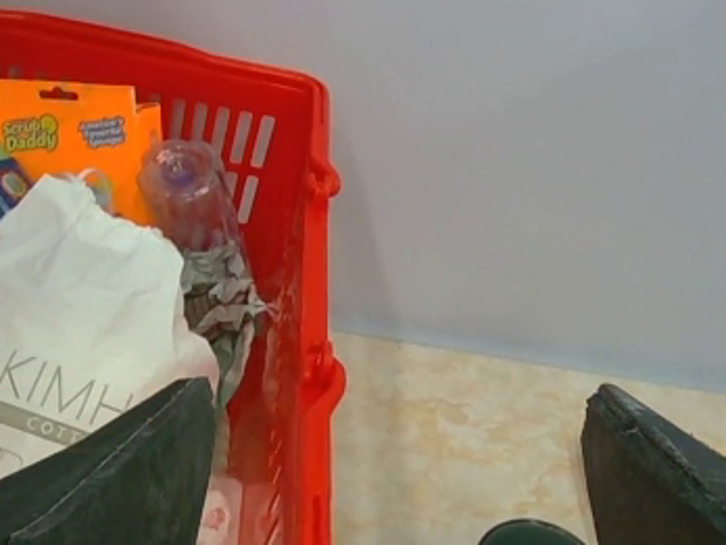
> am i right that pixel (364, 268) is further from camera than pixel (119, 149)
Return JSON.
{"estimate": true}
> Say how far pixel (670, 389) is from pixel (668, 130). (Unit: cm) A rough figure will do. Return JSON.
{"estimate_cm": 28}
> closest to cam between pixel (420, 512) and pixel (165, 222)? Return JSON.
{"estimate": "pixel (165, 222)"}
